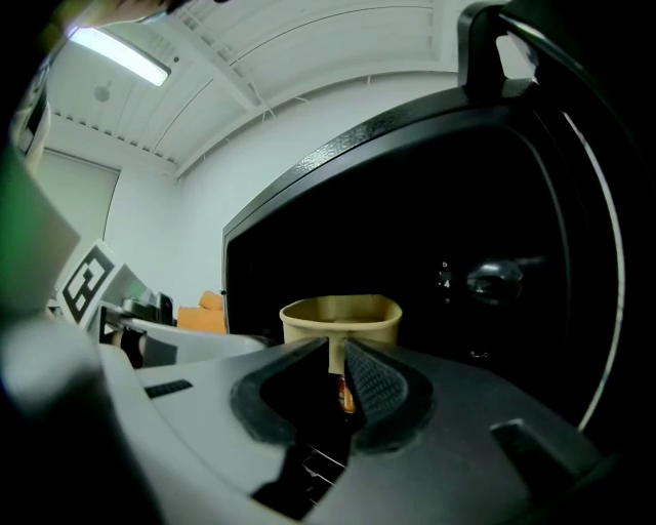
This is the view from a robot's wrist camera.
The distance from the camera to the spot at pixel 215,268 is 128.0 cm.
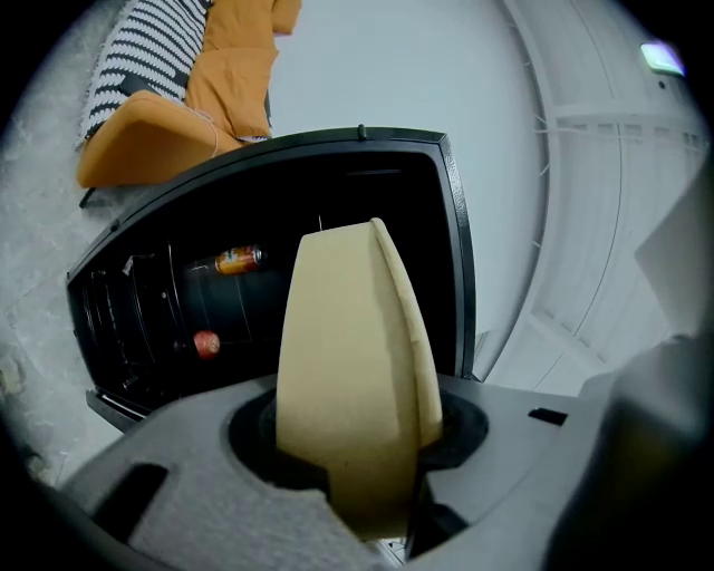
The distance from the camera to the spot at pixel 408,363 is 7.1 cm.
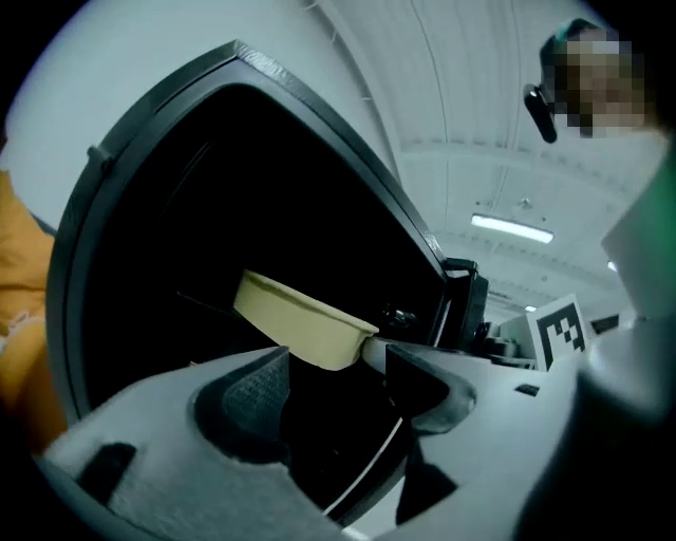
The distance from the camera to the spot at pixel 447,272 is 21.0 cm.
